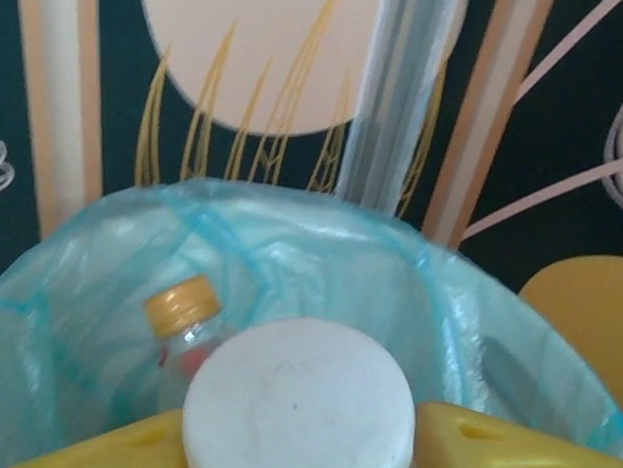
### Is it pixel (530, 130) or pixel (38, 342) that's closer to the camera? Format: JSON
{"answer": "pixel (38, 342)"}

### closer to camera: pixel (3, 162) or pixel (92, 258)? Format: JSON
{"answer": "pixel (92, 258)"}

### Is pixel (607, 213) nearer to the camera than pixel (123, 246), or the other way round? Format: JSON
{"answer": "pixel (123, 246)"}

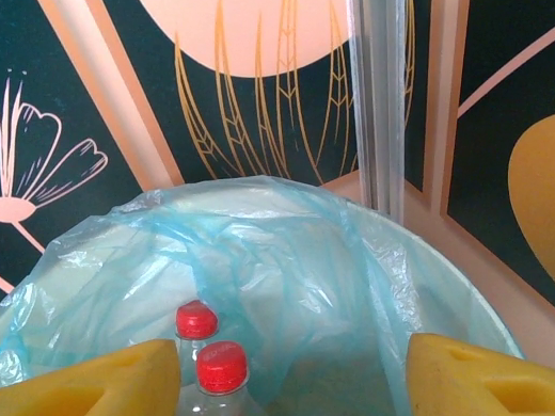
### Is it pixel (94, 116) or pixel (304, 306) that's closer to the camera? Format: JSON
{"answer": "pixel (304, 306)"}

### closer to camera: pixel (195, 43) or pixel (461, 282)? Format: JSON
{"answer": "pixel (461, 282)"}

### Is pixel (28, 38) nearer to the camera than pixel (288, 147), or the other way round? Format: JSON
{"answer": "pixel (28, 38)"}

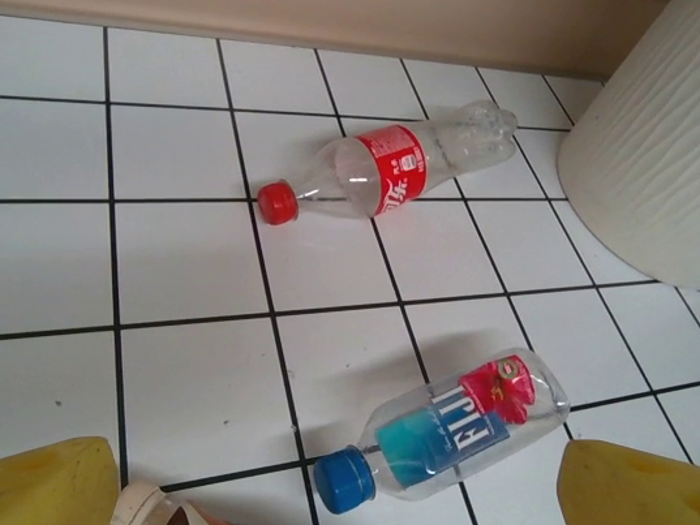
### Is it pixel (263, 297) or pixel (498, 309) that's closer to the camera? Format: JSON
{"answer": "pixel (263, 297)"}

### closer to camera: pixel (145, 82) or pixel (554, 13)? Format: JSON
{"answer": "pixel (145, 82)"}

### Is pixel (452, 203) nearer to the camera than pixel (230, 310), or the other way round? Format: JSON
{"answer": "pixel (230, 310)"}

